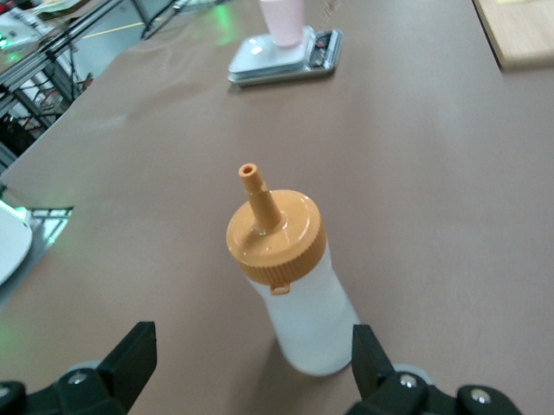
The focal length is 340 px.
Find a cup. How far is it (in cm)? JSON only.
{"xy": [282, 17], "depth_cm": 56.9}
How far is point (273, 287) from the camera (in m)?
0.174
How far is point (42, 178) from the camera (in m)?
0.607
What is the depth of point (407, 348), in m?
0.268
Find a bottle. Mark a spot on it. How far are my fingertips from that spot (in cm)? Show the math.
Where the fingertips would meet: at (256, 330), depth ≈ 16.4 cm
Bottle: at (299, 289), depth ≈ 18.1 cm
Forward = object depth − fingertip depth = 18.1 − 16.4 = 1.7 cm
Right of the fingertips ≈ 2.2 cm
Down from the fingertips ≈ -1.6 cm
Straight-line distance = √(forward² + right² + down²) = √(1.7² + 2.2² + (-1.6)²) = 3.2 cm
